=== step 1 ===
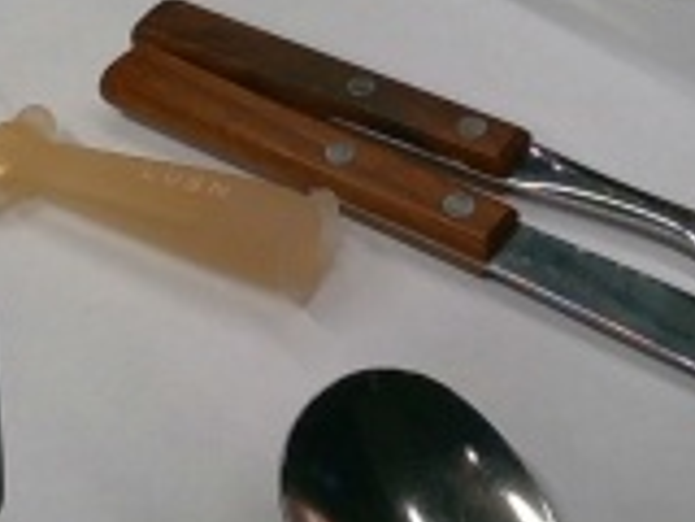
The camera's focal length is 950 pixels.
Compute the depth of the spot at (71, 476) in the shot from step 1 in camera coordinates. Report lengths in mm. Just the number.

155

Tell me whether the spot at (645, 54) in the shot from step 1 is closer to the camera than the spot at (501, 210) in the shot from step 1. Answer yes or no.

No.

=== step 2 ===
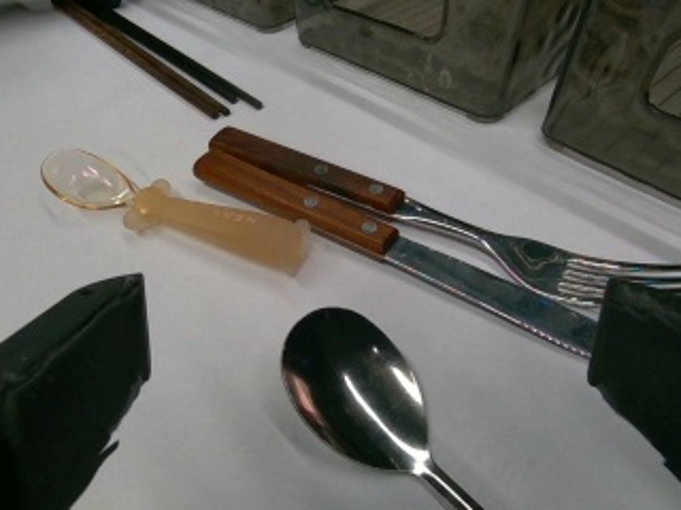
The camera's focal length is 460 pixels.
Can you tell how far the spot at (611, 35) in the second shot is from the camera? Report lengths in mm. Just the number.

172

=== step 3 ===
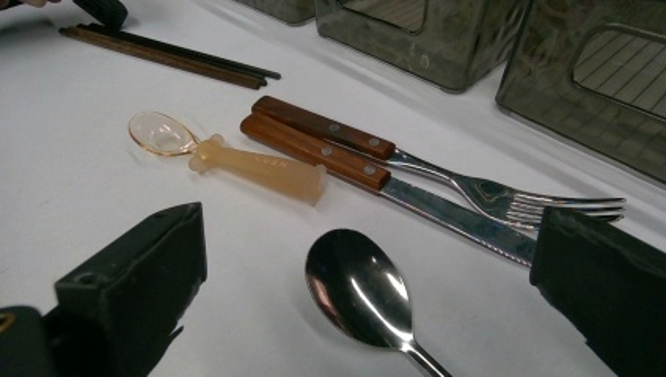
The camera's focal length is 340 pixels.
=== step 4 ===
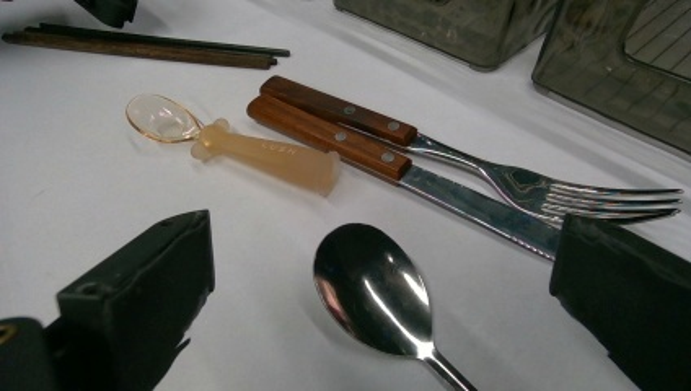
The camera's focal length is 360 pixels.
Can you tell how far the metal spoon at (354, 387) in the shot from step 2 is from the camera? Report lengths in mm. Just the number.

129

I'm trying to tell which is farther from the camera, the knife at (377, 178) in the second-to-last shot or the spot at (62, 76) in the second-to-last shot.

spot at (62, 76) in the second-to-last shot

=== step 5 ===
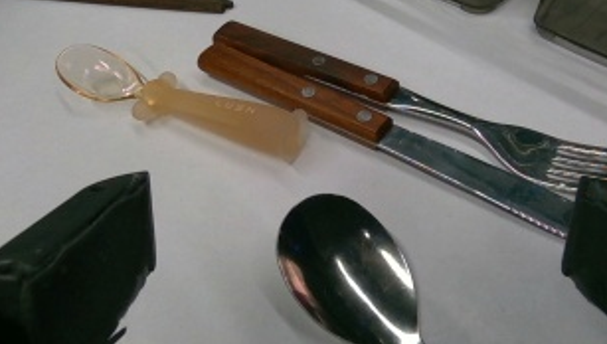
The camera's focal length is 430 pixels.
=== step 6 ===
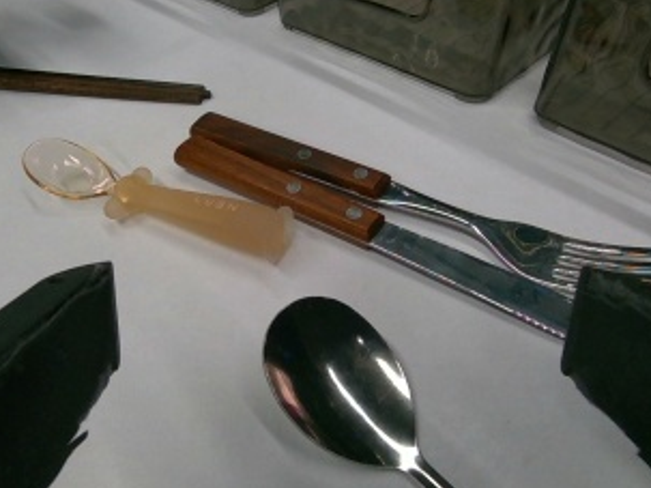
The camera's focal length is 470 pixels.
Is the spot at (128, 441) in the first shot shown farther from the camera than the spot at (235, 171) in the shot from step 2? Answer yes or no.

No.

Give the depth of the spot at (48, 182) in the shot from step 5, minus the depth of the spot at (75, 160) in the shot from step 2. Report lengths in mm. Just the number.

-31

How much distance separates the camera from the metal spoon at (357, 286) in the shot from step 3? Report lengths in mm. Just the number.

130

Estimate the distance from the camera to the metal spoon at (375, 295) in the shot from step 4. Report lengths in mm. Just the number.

120

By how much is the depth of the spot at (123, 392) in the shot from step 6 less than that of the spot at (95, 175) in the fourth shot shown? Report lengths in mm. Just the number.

50

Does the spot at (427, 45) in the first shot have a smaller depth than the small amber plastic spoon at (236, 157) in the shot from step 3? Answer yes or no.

No.

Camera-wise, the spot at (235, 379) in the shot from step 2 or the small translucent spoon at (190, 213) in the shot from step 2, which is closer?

spot at (235, 379) in the shot from step 2

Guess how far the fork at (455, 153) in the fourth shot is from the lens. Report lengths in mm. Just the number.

168

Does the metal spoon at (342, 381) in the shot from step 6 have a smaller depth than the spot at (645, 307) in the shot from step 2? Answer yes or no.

No.

